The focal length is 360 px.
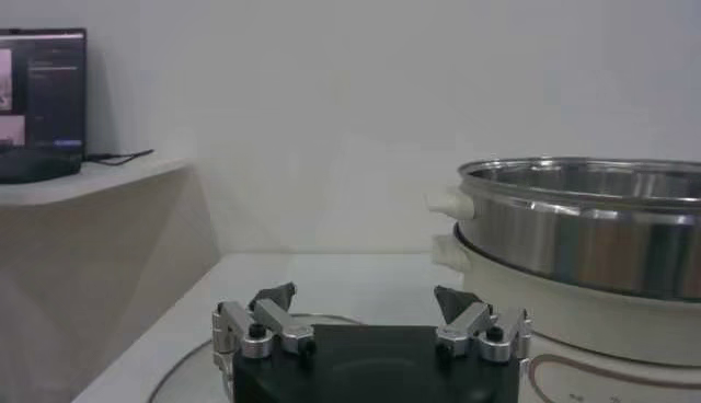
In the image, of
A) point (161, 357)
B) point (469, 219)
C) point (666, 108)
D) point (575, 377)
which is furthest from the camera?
point (666, 108)

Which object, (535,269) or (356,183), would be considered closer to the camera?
(535,269)

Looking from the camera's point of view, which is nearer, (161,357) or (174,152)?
(161,357)

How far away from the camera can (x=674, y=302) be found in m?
0.242

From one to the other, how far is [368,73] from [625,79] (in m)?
0.479

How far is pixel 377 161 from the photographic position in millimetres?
723

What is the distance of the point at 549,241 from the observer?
0.287 metres

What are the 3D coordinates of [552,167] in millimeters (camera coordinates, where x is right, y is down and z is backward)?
(264, -48, -472)

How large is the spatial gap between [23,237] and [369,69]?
834 mm

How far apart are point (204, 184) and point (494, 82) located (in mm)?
613

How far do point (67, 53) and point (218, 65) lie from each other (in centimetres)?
28.1

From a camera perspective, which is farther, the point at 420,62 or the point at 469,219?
the point at 420,62

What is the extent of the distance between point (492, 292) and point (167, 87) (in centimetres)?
69.8

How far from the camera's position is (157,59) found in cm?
70.2

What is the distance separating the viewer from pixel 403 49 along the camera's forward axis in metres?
0.679

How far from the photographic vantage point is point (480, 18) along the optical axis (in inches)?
26.10

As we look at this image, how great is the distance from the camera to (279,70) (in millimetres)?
696

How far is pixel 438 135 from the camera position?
707 millimetres

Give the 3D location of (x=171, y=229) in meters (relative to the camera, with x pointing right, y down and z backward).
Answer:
(-0.389, 0.056, -0.771)

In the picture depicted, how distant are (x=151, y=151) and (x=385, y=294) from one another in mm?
548

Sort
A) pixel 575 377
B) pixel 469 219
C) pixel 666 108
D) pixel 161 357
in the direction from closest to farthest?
pixel 575 377 < pixel 469 219 < pixel 161 357 < pixel 666 108

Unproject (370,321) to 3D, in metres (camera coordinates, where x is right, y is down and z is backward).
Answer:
(0.027, 0.170, -0.518)

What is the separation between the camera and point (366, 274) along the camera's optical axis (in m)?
0.666
